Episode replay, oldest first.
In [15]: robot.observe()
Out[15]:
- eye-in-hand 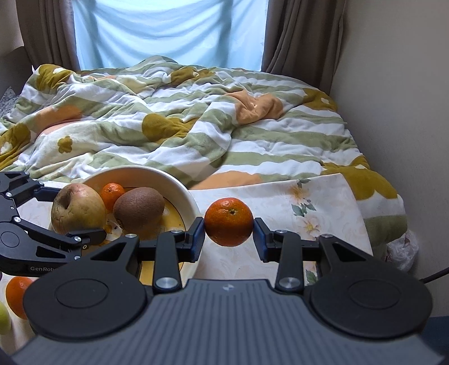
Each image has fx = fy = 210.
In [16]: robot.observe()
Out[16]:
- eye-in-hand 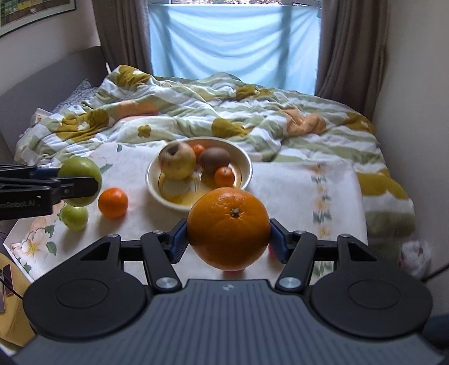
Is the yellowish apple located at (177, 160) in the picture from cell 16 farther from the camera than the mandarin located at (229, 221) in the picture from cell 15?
yes

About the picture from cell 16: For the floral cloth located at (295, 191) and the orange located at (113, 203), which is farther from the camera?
the floral cloth

